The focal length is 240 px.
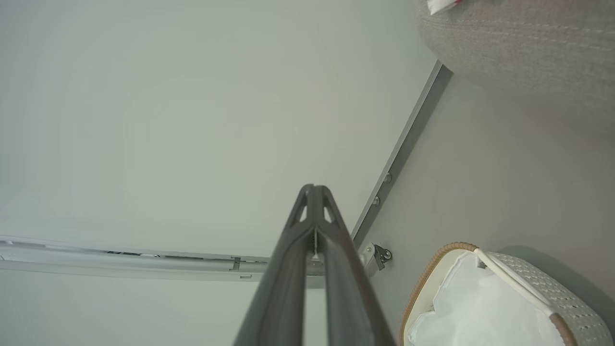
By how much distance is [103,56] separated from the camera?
0.481 m

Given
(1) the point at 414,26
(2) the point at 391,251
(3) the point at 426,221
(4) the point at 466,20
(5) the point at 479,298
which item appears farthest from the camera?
(2) the point at 391,251

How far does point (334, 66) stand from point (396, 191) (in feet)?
1.500

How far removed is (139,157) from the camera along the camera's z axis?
2.004 feet

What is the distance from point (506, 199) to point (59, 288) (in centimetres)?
108.9

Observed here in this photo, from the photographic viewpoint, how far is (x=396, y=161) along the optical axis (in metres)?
0.818

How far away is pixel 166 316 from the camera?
0.615 metres

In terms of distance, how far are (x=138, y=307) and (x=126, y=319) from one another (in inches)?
1.39

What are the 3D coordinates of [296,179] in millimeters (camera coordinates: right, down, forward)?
(-33, 23, 722)

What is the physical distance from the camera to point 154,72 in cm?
51.6

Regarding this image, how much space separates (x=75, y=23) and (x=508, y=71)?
0.716 m

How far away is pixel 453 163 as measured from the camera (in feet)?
1.930

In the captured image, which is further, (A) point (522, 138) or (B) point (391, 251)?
(B) point (391, 251)

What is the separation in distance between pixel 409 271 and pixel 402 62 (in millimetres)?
569

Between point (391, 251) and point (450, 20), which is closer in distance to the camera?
point (450, 20)

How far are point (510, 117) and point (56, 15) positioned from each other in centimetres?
92.9

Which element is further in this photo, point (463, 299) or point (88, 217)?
point (88, 217)

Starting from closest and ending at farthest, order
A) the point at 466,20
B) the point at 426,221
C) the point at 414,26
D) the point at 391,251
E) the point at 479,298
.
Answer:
the point at 466,20 < the point at 479,298 < the point at 414,26 < the point at 426,221 < the point at 391,251

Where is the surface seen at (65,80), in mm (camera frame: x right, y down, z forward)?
(-528, -201, 487)

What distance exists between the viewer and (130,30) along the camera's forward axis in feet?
1.535

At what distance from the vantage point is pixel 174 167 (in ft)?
2.111

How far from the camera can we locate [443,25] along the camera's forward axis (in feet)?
0.806

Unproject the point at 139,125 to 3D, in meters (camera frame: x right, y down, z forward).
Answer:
(-0.411, -0.114, 0.569)
